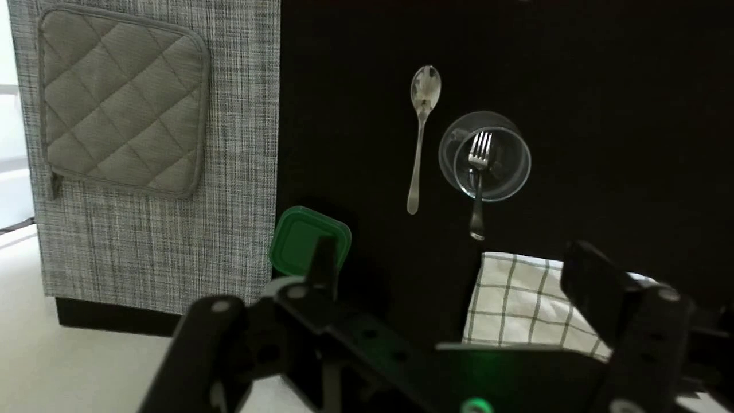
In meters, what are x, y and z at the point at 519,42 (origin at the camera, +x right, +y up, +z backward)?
(0.163, 0.179, -0.456)

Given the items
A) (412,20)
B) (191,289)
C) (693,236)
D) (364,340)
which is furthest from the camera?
(191,289)

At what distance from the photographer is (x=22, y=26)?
1.628 feet

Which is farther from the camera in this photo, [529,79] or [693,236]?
[693,236]

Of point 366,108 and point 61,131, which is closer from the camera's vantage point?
point 366,108

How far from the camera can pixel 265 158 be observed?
52.2 centimetres

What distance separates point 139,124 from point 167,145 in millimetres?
40

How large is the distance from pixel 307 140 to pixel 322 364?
17.12 inches

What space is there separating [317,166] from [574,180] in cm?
30.5

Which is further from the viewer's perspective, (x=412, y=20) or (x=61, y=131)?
(x=61, y=131)

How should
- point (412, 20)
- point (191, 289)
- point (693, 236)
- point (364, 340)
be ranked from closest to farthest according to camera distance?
point (364, 340) → point (412, 20) → point (693, 236) → point (191, 289)

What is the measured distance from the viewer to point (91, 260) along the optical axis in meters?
0.58

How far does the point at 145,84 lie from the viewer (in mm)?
500

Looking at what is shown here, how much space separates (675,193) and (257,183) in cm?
49.5

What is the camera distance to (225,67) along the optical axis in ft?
1.62

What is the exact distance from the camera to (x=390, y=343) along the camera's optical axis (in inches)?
3.47

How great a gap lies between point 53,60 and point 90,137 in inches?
3.69

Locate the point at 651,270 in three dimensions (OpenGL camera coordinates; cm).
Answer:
(34.3, -7.6, -51.2)

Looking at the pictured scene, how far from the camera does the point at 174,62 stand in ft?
1.61

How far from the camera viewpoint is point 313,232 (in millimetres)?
507

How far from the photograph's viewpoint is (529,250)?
521 mm

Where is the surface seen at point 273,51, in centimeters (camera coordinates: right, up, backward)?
(-11.0, 18.1, -48.5)

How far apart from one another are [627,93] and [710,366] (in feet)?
1.41
